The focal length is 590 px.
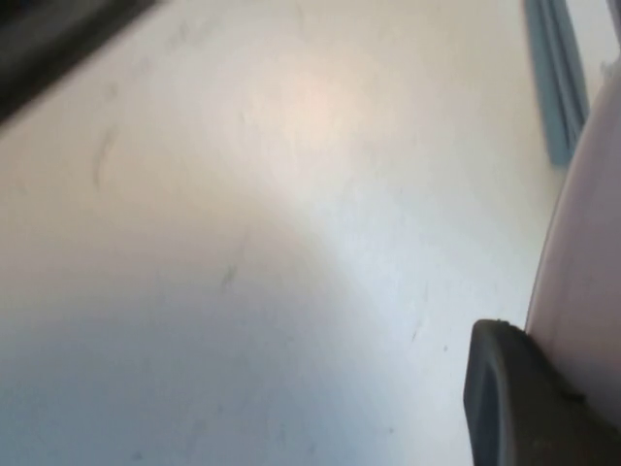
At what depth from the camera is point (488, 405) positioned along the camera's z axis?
0.103m

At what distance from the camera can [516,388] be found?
90mm

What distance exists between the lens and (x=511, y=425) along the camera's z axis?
8.1 centimetres

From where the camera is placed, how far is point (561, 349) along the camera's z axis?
10.4 centimetres

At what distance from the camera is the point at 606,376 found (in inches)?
3.68

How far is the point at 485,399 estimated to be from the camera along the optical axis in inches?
4.11

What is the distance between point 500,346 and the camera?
105mm

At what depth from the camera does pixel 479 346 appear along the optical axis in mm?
111
